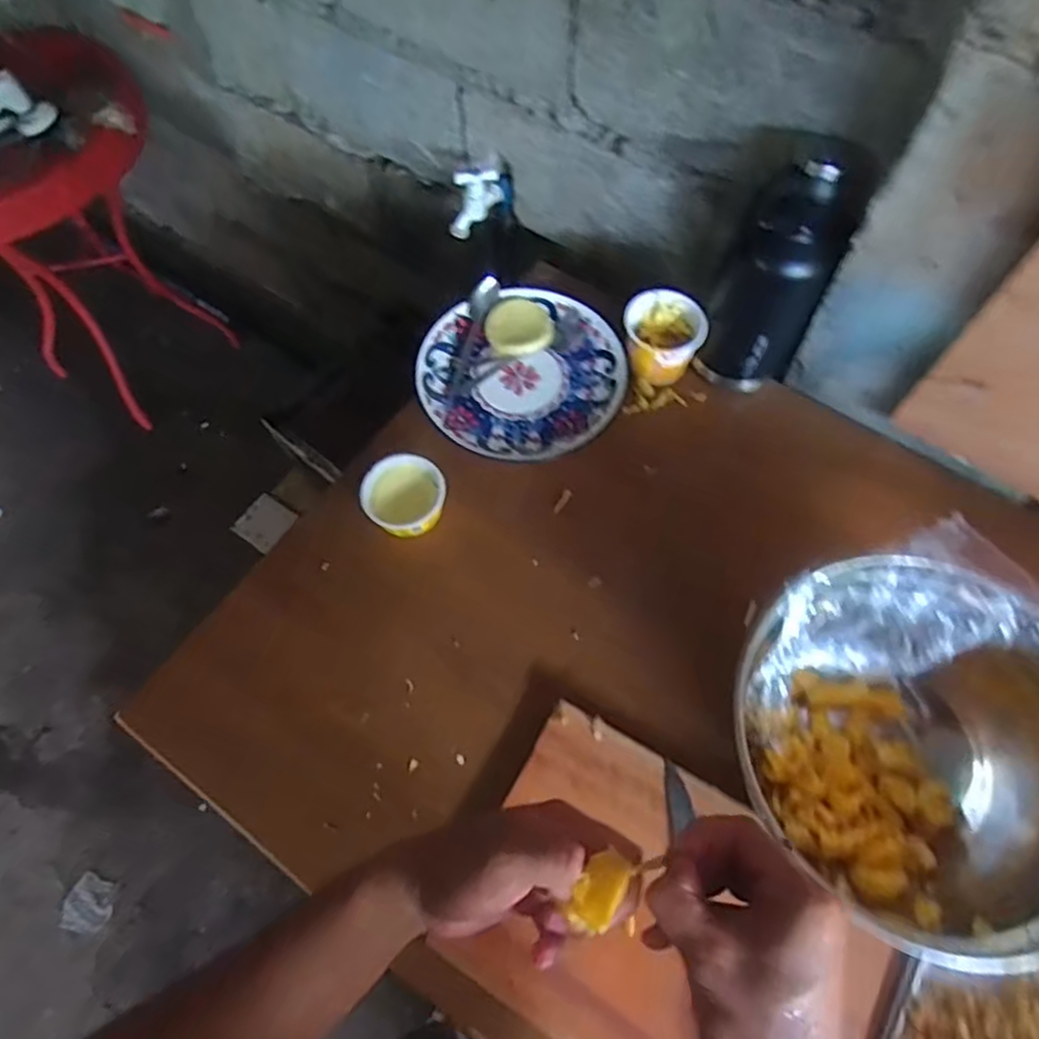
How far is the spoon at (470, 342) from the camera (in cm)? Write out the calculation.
Opposite edges: (487, 275), (448, 410)
Real size parallel to the image plane ≈ 18.4 cm
Size in the image = √((487 − 448)² + (410 − 275)²) = 141 px
Focal length ≈ 680 px
Depth = focal length × real size ÷ size in the image = 680 × 18.4 ÷ 141 = 88.7 cm
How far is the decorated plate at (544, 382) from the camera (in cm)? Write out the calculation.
Opposite edges: (413, 374), (628, 374)
Real size parallel to the image plane ≈ 28.2 cm
Size in the image = 628 − 413 = 215 px
Depth = focal length × real size ÷ size in the image = 680 × 28.2 ÷ 215 = 89.2 cm
